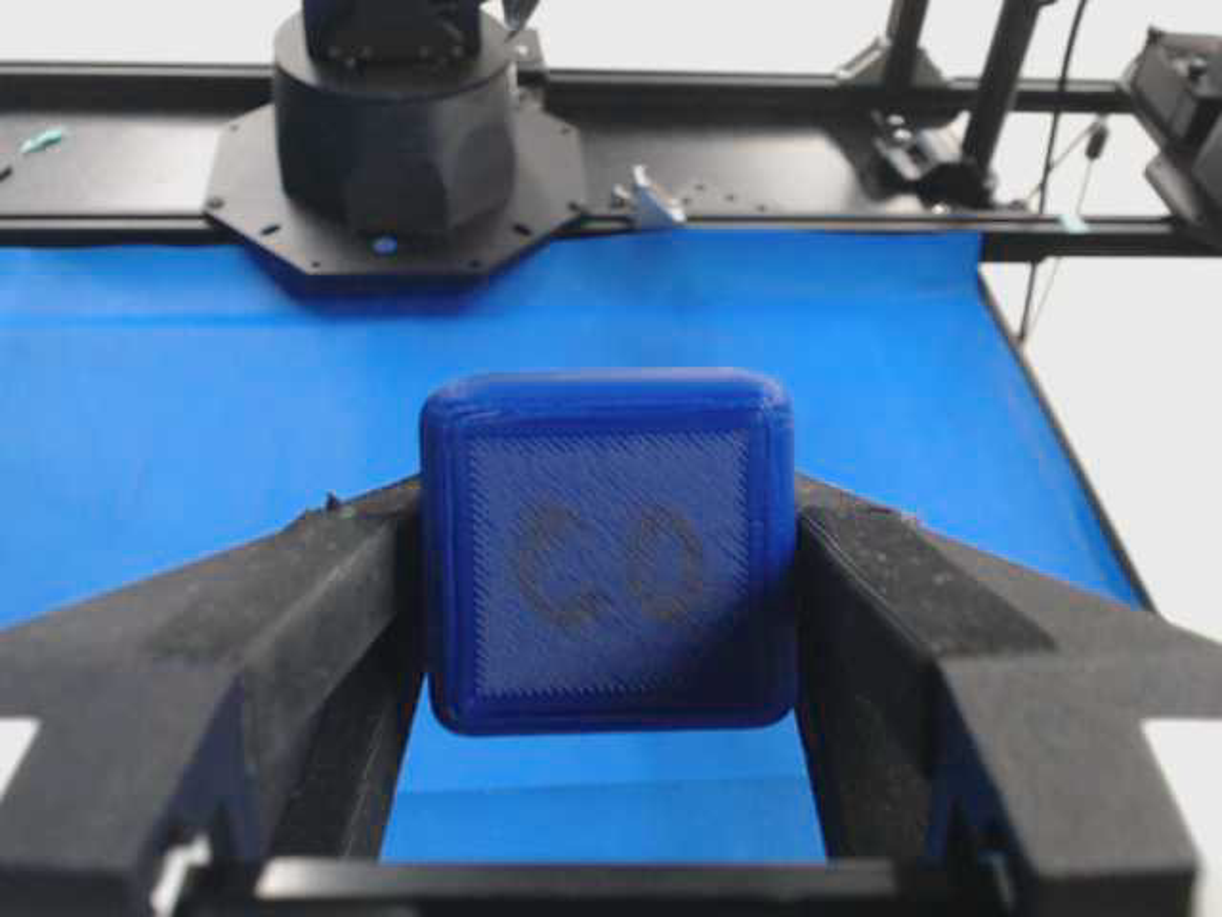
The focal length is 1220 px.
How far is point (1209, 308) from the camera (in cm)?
65.9
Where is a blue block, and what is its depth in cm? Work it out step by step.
Position in the image: (608, 511)
Endpoints: (428, 555), (792, 545)
Apparent size = √((792 − 428)² + (555 − 545)²) = 364 px
Physical size ≈ 4.1 cm
Distance from the camera = focal length × physical size / apparent size = 1220 × 4.1 / 364 = 13.7 cm
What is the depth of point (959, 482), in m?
0.548
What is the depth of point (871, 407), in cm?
58.1
